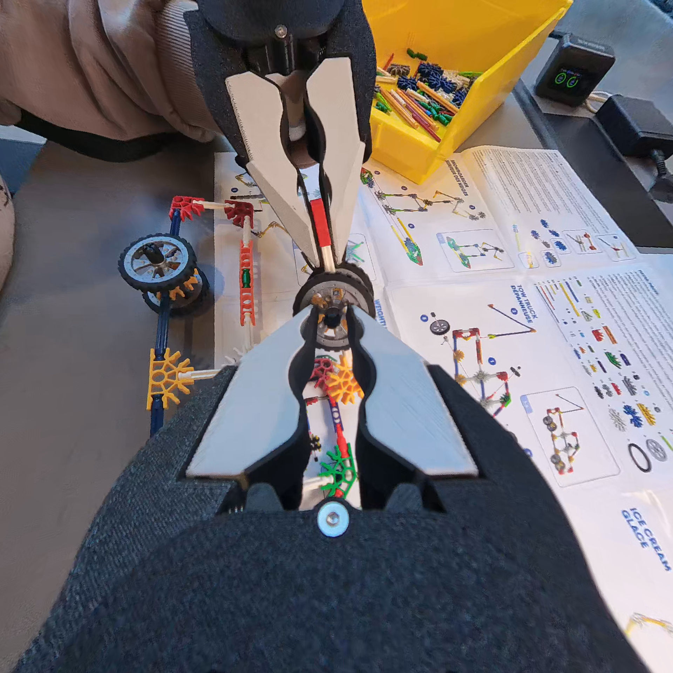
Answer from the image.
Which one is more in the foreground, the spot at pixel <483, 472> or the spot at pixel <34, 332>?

That would be the spot at pixel <483, 472>.

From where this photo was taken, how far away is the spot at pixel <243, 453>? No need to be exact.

Around 0.07 metres.

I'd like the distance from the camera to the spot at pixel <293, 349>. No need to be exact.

The depth is 0.10 metres.

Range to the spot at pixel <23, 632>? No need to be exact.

Roughly 0.14 metres.

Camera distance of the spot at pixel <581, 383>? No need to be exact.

0.23 metres.

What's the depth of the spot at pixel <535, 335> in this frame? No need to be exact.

Estimated at 0.25 metres.

